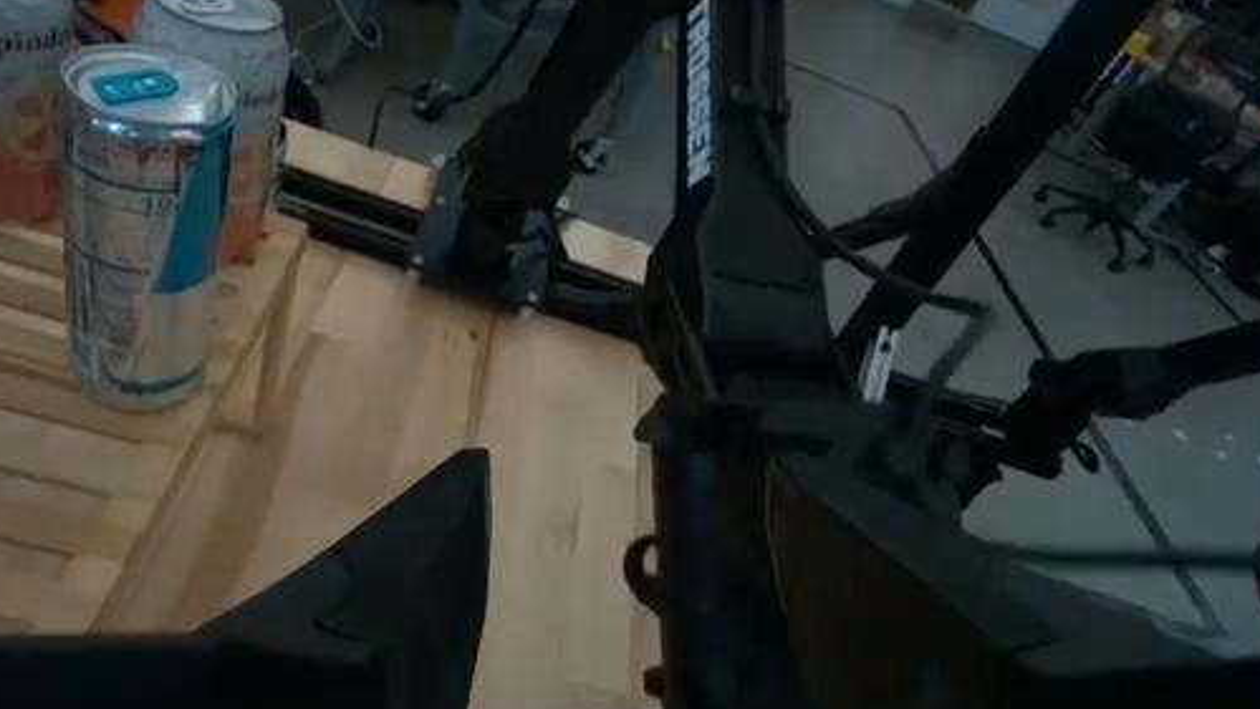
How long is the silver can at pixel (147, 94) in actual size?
13.8cm.
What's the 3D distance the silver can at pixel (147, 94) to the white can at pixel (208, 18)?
9.3cm.
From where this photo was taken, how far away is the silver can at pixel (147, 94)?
26.2cm.
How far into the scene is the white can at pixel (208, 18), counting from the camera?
33.6cm.
